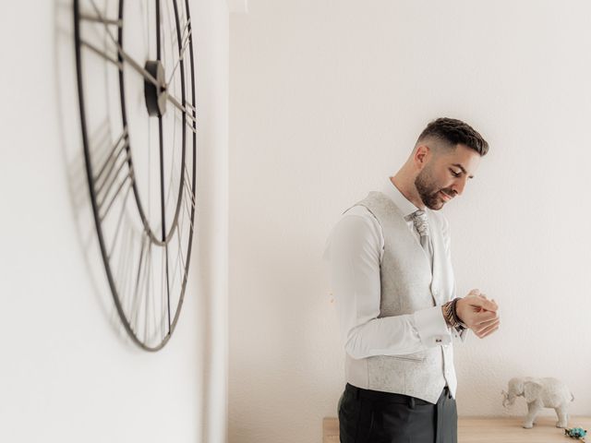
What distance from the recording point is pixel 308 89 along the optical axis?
2.06 meters

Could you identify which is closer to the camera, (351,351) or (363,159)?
(351,351)

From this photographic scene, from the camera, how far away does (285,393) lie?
208cm

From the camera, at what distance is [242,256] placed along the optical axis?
6.78 ft

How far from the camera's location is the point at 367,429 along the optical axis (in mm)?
1367

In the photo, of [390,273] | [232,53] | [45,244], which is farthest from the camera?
[232,53]

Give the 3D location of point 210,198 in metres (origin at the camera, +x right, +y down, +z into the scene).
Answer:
(-0.25, -0.07, 1.57)

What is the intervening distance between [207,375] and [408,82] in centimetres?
130

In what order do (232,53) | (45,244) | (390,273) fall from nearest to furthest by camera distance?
(45,244), (390,273), (232,53)

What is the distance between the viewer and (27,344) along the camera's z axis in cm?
44

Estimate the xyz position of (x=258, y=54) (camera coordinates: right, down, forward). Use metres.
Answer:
(-0.14, -0.63, 2.05)

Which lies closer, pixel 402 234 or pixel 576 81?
pixel 402 234

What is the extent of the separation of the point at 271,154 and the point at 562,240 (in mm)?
1170

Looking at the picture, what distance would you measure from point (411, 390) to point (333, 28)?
1362 mm

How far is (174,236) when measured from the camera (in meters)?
1.04

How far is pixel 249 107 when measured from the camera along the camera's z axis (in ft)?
6.73

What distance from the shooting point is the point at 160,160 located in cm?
88

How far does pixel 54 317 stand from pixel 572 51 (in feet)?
7.13

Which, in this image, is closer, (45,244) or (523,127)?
(45,244)

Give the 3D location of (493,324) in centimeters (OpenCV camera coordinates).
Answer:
(47, 25, 129)

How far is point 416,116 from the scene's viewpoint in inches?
81.6

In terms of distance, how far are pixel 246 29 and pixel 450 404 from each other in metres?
1.49

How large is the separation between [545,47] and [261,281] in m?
1.41
